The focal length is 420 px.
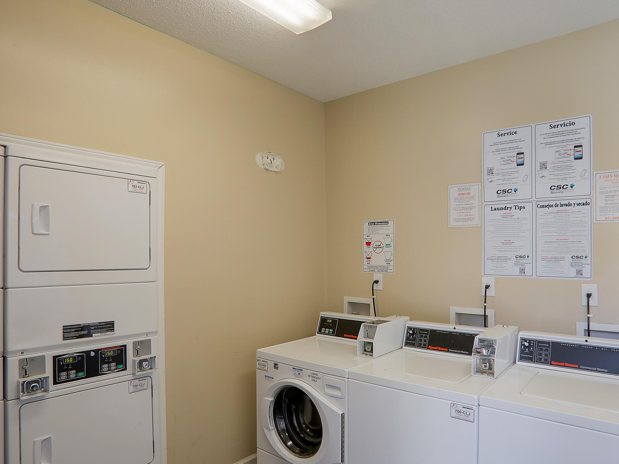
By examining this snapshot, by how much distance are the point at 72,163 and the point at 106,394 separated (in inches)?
39.5

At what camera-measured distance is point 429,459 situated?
1.95m

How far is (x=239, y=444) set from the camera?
2808 mm

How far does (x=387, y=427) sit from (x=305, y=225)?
1714 mm

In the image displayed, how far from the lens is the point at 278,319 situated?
10.2ft

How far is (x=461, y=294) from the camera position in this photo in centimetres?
286

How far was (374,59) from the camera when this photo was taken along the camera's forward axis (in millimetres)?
2781

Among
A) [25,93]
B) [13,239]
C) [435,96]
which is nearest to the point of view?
[13,239]

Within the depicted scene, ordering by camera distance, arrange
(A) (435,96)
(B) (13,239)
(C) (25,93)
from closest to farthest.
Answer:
(B) (13,239), (C) (25,93), (A) (435,96)

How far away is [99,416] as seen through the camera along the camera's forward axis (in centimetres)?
179

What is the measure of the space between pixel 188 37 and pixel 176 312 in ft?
5.31

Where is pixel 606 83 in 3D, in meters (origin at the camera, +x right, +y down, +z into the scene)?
(1.62, -0.81, 2.39)

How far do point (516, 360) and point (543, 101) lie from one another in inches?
59.5

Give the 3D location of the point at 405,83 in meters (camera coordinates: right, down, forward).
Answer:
(0.70, -1.09, 3.14)

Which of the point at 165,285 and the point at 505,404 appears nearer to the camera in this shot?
the point at 505,404

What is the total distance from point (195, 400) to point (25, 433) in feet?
3.50

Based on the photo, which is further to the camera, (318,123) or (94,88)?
(318,123)

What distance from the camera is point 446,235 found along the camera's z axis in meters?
2.93

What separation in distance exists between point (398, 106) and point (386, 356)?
1794mm

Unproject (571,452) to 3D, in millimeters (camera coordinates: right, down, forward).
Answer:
(973, 820, 1632)

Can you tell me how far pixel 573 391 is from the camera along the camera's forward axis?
190 cm

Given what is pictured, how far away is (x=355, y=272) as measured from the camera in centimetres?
339

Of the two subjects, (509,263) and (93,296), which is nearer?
(93,296)
